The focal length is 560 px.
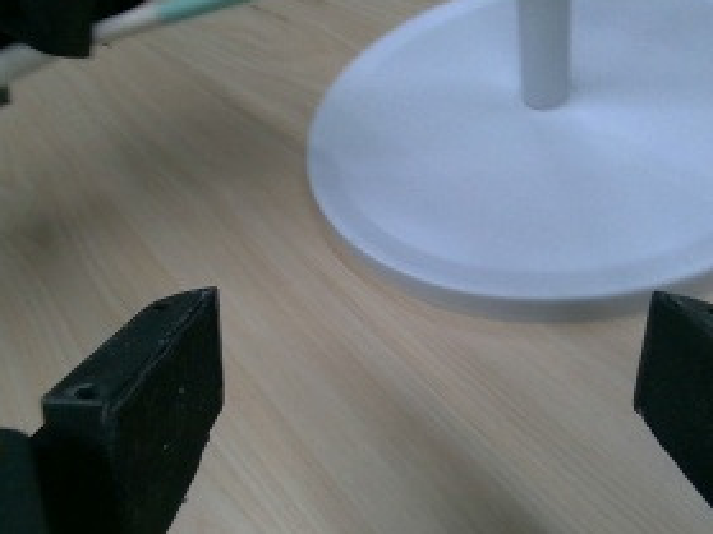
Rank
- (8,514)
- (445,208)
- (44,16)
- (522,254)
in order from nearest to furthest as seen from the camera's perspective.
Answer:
(8,514) → (44,16) → (522,254) → (445,208)

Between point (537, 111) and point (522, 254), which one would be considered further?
point (537, 111)

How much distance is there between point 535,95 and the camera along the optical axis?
0.22 m

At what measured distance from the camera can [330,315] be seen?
0.20 meters

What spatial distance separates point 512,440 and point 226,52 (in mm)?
300

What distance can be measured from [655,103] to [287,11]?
0.25m

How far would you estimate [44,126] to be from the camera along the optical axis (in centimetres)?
36.0

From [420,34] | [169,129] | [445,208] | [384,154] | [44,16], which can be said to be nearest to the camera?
[44,16]

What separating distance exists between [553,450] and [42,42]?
0.18m

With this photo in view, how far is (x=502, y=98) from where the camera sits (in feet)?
0.78

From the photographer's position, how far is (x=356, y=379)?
182 mm

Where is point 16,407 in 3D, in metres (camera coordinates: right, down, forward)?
(-0.130, 0.054, 0.216)

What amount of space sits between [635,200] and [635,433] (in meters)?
0.08

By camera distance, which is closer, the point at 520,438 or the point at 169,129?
the point at 520,438

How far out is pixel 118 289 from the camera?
9.51 inches

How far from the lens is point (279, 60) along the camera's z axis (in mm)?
330

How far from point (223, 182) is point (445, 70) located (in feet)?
0.39

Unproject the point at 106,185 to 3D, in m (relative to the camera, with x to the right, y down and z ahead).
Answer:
(-0.131, -0.043, 0.296)

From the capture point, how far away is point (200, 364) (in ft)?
0.25

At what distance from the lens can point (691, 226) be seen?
171mm

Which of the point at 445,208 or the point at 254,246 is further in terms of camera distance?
the point at 254,246

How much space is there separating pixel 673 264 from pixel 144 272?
0.20 meters

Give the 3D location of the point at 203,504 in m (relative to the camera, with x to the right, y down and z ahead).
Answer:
(-0.046, 0.073, 0.169)
